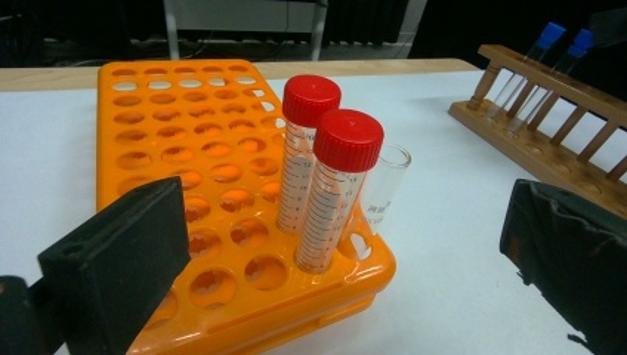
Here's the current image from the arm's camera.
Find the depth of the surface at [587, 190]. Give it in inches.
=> around 11.6 in
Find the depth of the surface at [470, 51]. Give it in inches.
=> around 49.3 in
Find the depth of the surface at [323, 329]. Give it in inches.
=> around 6.8 in
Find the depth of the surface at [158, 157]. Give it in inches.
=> around 7.2 in
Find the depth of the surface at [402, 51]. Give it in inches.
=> around 99.3 in
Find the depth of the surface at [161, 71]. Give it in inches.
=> around 10.4 in
